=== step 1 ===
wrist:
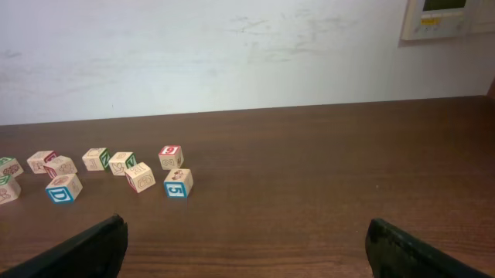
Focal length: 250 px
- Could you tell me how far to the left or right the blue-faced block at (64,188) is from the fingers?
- 267 millimetres left
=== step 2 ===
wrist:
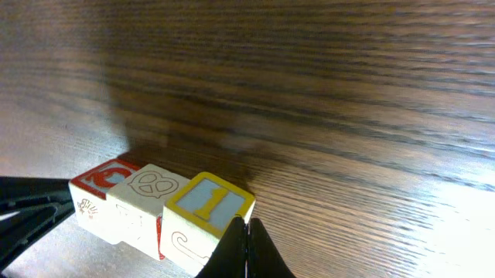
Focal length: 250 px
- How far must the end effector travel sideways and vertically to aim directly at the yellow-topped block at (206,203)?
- 16 millimetres left and 2 millimetres up
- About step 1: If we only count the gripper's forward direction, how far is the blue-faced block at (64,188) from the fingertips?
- approx. 226 millimetres
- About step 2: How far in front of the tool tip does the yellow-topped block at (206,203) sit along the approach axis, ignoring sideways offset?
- approx. 13 millimetres
